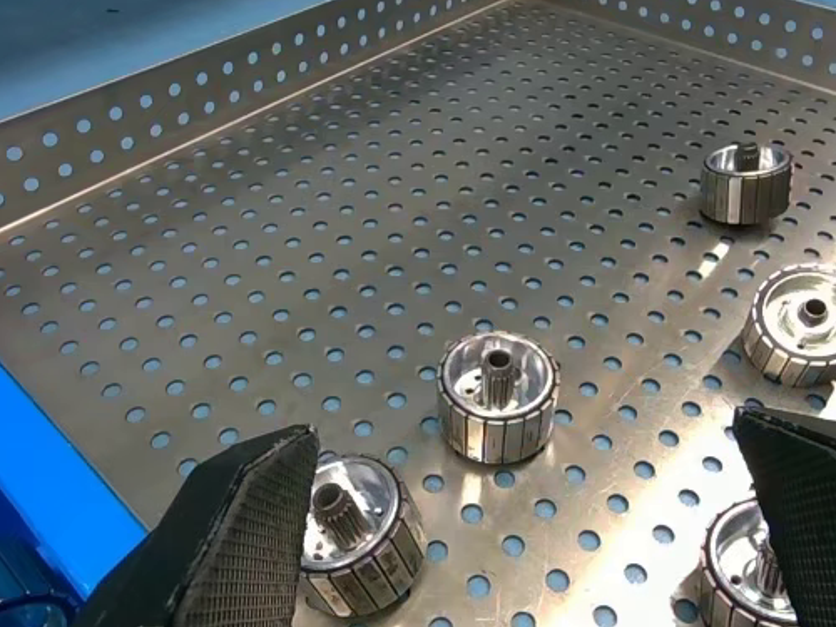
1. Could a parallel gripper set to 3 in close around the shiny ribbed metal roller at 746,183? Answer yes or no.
Yes
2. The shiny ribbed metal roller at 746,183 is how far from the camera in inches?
About 11.2 in
